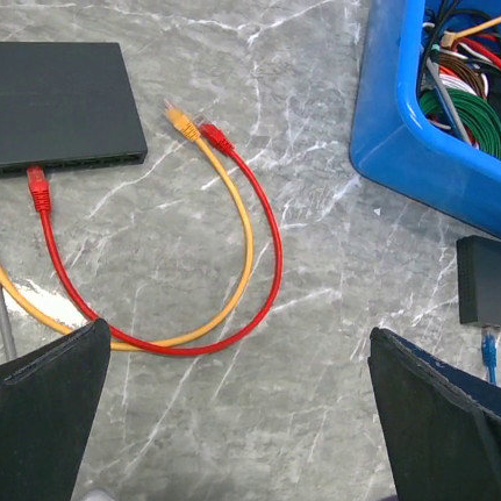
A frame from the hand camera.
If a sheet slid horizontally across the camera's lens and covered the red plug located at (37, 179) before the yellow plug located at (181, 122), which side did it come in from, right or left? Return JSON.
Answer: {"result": "left"}
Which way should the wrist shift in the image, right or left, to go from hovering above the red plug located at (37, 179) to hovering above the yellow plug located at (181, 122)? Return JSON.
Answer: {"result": "right"}
